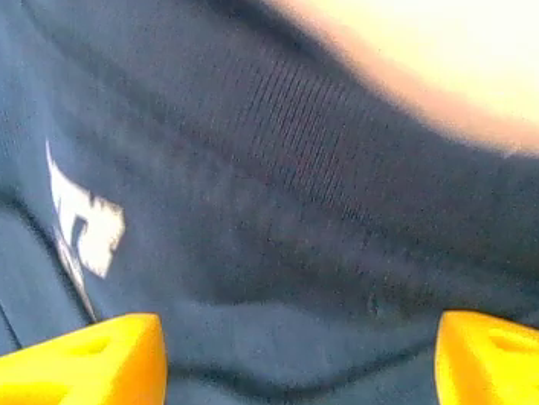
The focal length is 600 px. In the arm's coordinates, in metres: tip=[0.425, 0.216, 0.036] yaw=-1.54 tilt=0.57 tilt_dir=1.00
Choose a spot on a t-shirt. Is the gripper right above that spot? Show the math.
T-shirt: pixel (71, 132)
Going straight down, the gripper lands at: (330, 312)
Offset right in the image ≈ -0.053 m
Offset up in the image ≈ 0.029 m
Image right, in the arm's axes = (cos(yaw), sin(yaw)) = (cos(-1.54), sin(-1.54)) = (0.031, -1.000)
Image up, in the arm's axes = (-sin(yaw), cos(yaw)) = (1.000, 0.031)
Move = offset right · image right + offset up · image up = -0.053 · (0.031, -1.000) + 0.029 · (1.000, 0.031) = (0.027, 0.054) m
Target = tip + move = (0.425, 0.216) + (0.027, 0.054) = (0.452, 0.270) m
Length of the move = √(0.027² + 0.054²) = 0.060 m
Lined up (within 0.02 m)? 0.060 ≥ 0.02, so no
